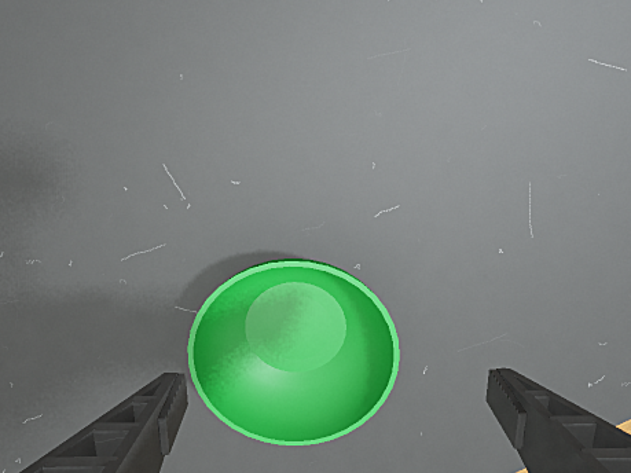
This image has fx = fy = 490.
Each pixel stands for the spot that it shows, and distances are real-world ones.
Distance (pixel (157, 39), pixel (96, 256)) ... 13.2 cm.
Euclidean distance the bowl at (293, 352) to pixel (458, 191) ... 14.3 cm.
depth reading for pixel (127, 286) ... 30.5 cm.
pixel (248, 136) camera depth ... 27.7 cm.
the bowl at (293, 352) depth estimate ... 31.6 cm.
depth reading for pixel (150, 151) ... 27.9 cm.
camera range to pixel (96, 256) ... 29.9 cm.
